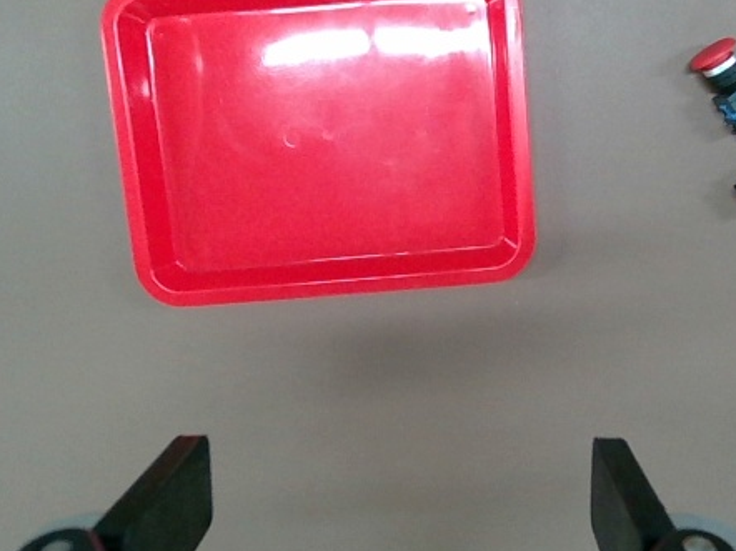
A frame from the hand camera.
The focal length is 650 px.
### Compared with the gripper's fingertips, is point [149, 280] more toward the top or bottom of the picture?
top

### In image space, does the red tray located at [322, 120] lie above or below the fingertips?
above

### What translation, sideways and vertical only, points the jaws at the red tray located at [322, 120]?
9.3 cm left and 10.1 cm up

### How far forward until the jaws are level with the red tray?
39.1 cm

